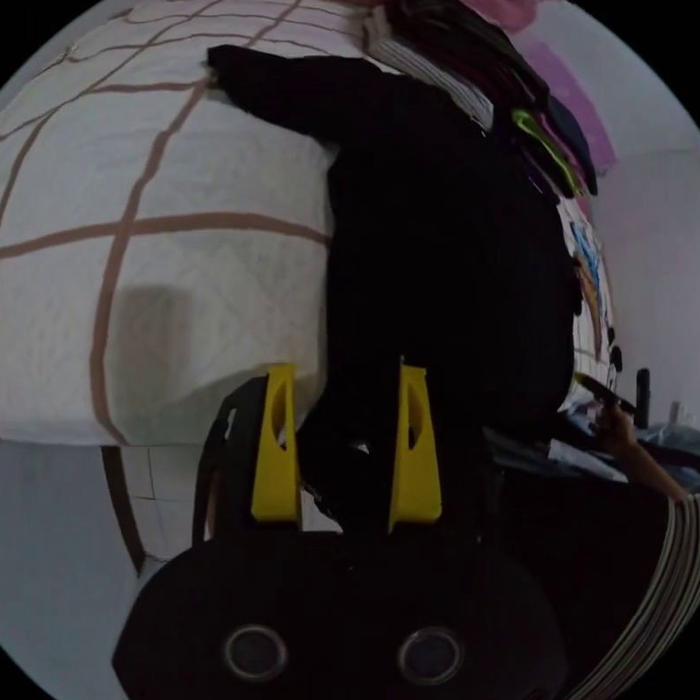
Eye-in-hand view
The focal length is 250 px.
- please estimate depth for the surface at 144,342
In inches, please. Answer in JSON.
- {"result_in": 5.1}
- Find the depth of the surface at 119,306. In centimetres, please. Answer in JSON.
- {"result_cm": 12.0}
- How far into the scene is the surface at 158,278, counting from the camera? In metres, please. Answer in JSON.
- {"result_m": 0.133}
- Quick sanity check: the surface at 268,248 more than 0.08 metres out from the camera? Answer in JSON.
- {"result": true}
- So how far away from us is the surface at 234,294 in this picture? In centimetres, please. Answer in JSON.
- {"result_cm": 15.4}
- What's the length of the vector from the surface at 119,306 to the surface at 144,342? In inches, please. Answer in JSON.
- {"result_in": 1.3}
